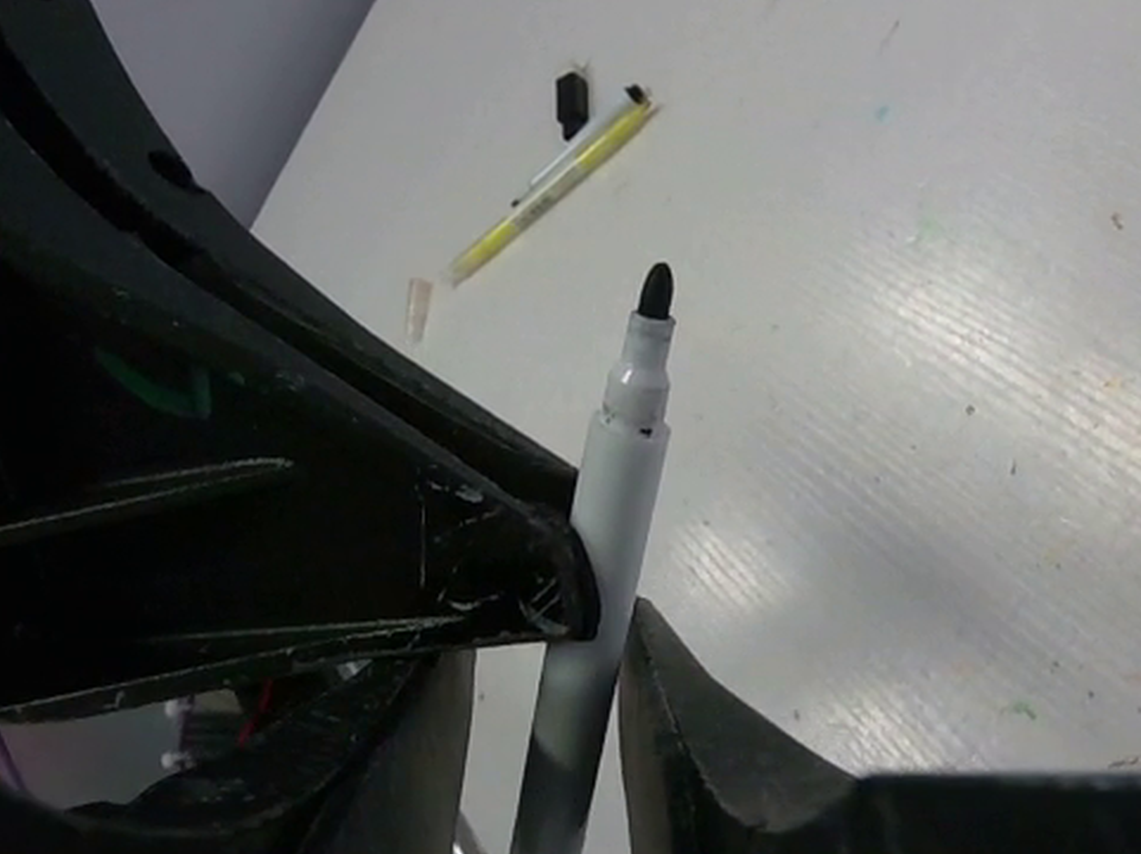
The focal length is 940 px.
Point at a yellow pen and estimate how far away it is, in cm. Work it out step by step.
Position in the image: (596, 143)
Edge pixels: (454, 286), (646, 95)
Apparent span = sqrt((646 - 454)^2 + (286 - 95)^2) = 271 px
Actual span ≈ 14.2 cm
Distance from the camera = focal length * actual span / apparent span = 940 * 14.2 / 271 = 49.3 cm
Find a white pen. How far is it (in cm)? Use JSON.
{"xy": [629, 432], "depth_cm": 10.3}
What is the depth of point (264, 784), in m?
0.08
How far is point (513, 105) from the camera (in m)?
0.51
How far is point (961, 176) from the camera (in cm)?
34.2
